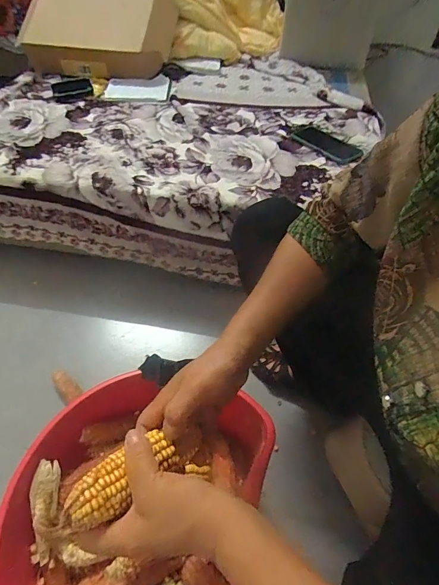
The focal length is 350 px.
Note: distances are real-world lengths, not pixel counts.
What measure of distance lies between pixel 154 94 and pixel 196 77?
0.192 meters

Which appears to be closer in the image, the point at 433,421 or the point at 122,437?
the point at 433,421

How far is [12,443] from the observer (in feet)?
2.167

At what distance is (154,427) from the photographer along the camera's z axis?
0.340 metres

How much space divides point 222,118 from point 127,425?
2.579 ft

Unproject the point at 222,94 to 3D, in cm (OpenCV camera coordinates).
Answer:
(1.0, -58.1, 103.0)

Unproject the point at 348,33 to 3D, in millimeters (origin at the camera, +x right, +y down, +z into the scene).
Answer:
(398, -800, 1082)

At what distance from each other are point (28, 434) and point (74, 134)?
67.9cm

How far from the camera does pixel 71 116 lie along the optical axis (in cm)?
91.3

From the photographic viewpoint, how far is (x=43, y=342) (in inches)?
30.18

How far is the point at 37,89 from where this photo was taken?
959mm

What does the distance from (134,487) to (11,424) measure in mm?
544

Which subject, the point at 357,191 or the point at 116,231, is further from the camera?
the point at 116,231

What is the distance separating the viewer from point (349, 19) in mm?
1063

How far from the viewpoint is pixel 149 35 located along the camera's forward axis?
1108 millimetres

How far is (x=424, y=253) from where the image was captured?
259 mm

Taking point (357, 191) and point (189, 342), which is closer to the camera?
point (357, 191)

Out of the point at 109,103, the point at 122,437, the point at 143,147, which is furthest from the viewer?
the point at 109,103

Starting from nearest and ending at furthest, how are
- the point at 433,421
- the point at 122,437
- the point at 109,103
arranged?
the point at 433,421
the point at 122,437
the point at 109,103

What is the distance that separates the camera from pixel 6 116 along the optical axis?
0.898m

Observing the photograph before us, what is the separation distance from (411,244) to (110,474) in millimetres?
293

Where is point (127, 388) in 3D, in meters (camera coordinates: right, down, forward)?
(-0.129, 0.134, 0.489)

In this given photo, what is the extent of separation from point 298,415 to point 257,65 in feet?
3.631
